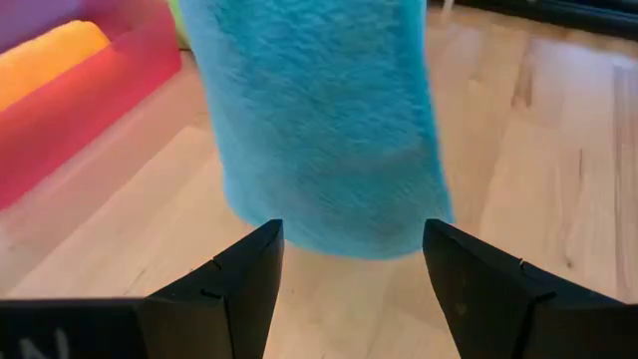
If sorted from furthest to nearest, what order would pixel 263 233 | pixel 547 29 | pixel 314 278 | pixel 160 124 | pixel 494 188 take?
pixel 547 29, pixel 160 124, pixel 494 188, pixel 314 278, pixel 263 233

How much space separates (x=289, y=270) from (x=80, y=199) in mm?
189

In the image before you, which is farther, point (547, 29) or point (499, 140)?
point (547, 29)

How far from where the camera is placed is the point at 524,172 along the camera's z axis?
282mm

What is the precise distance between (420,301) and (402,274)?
0.021m

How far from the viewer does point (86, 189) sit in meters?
0.273

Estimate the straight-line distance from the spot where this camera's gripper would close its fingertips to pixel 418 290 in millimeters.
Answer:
138

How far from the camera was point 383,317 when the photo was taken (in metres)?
0.211

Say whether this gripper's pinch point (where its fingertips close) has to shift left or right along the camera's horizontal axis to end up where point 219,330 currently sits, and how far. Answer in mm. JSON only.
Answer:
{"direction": "left", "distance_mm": 28}

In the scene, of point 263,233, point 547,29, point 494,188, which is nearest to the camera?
point 263,233

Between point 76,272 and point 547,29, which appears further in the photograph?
point 547,29

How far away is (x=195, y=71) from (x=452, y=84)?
0.290 metres

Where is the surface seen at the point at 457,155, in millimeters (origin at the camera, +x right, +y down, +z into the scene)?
(123, -25, 293)

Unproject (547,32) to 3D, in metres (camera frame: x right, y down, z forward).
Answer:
(0.291, -0.193, 0.411)

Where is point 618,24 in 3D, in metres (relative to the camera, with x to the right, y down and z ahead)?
(0.364, -0.194, 0.393)

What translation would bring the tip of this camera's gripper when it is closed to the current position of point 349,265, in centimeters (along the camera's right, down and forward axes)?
(1.0, 4.1, 12.3)

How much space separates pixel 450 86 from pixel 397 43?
28.3 cm

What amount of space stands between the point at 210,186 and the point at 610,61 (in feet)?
1.539

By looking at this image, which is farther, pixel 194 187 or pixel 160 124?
pixel 160 124

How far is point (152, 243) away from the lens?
0.243m

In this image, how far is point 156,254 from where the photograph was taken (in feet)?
0.781

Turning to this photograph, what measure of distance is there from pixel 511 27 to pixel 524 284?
18.51 inches

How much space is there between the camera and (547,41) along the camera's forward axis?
1.314 feet

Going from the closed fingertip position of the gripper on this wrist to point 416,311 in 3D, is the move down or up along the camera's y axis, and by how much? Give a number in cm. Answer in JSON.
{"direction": "down", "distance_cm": 6.7}

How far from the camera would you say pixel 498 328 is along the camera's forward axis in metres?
0.064

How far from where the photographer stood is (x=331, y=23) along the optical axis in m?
0.098

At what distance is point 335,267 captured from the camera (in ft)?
0.761
